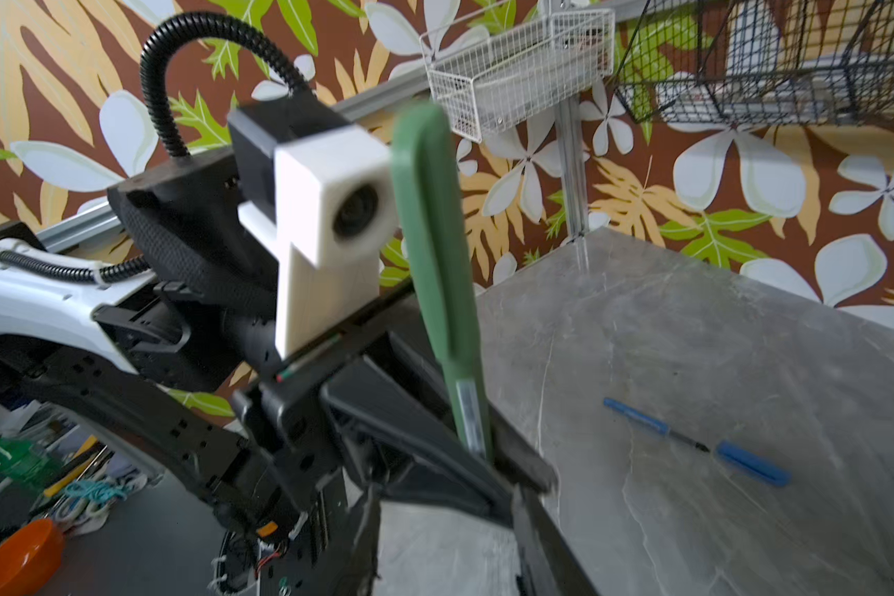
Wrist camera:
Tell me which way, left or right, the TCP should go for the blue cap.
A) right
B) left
A) right
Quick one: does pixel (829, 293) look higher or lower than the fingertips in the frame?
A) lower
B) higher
B) higher
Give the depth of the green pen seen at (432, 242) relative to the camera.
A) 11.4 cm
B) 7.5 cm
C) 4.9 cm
B) 7.5 cm
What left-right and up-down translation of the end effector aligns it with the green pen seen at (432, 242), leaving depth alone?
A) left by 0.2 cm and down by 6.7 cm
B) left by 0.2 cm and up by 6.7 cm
B) left by 0.2 cm and up by 6.7 cm
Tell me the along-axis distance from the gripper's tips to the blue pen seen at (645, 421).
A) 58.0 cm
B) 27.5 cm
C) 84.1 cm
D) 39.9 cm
B) 27.5 cm
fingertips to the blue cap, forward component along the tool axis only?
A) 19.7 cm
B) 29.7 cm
A) 19.7 cm
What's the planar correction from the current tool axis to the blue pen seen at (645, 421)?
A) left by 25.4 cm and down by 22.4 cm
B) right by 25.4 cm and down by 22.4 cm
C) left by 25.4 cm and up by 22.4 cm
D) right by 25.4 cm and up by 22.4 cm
B) right by 25.4 cm and down by 22.4 cm
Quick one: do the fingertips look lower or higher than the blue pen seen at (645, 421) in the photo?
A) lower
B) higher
A) lower
